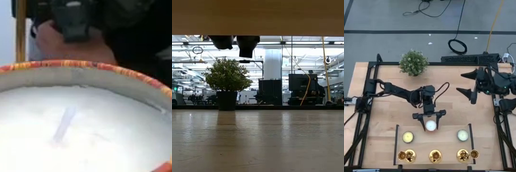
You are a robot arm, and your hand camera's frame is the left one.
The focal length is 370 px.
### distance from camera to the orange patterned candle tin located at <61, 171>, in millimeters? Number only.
77

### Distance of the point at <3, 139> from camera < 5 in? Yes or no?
yes

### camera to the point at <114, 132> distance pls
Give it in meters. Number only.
0.088

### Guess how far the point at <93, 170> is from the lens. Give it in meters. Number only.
0.078

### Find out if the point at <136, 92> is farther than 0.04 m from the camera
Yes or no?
yes

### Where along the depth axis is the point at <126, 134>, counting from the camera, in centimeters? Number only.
8.8

